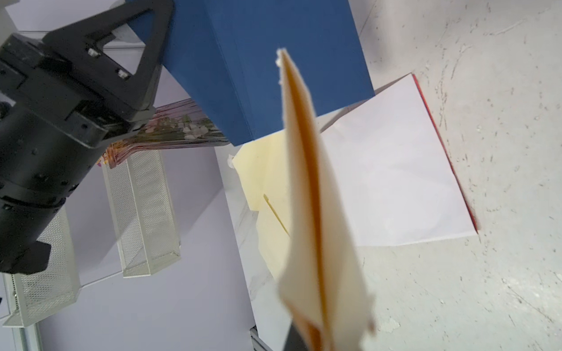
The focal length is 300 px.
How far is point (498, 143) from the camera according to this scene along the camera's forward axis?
0.600 feet

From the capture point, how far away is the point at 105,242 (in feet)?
2.342

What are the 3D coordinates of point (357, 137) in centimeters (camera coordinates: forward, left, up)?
(30.3, -8.1, 3.8)

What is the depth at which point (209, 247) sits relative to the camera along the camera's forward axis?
0.810m

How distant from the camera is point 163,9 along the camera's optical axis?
218 millimetres

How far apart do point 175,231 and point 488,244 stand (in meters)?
0.602

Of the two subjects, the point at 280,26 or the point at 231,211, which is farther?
the point at 231,211

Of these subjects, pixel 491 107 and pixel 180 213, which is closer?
pixel 491 107

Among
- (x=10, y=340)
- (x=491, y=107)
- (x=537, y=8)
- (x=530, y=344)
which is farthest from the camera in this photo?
(x=10, y=340)

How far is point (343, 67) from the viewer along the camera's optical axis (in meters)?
0.232

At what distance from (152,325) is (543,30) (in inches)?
33.04

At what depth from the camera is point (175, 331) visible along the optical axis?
77.7cm

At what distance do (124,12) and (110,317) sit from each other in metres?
0.682

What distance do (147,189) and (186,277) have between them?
25.7cm

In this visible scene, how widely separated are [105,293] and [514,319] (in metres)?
0.747

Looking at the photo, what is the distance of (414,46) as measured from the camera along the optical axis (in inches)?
8.53

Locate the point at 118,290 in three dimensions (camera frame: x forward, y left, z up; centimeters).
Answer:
(73.0, 34.1, -22.3)

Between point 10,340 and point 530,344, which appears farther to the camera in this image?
point 10,340

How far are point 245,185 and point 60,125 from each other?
1.191 ft

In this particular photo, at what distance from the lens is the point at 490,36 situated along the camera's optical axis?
169 mm

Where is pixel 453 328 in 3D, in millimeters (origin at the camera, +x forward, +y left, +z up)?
(258, -149, -121)

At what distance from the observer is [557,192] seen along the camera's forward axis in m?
0.162

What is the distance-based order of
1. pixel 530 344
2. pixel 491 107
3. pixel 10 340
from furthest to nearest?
pixel 10 340 > pixel 530 344 > pixel 491 107
